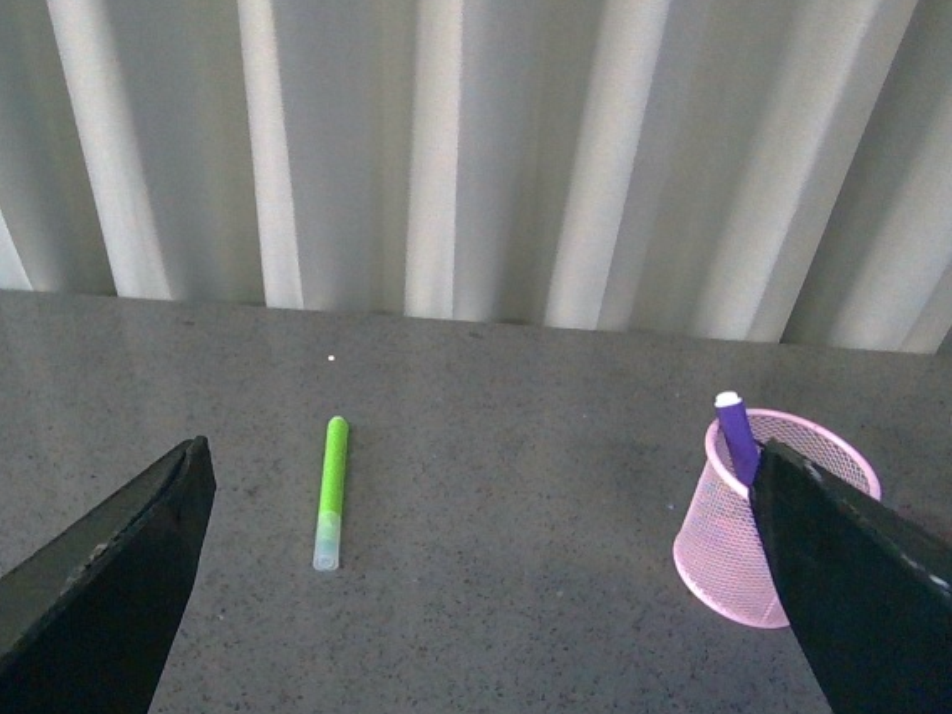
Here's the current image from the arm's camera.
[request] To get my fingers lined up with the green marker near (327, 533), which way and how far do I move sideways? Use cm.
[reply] Left 6.5 centimetres
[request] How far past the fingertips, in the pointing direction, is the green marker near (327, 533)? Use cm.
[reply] 22.7 centimetres
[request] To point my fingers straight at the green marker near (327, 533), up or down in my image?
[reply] Down
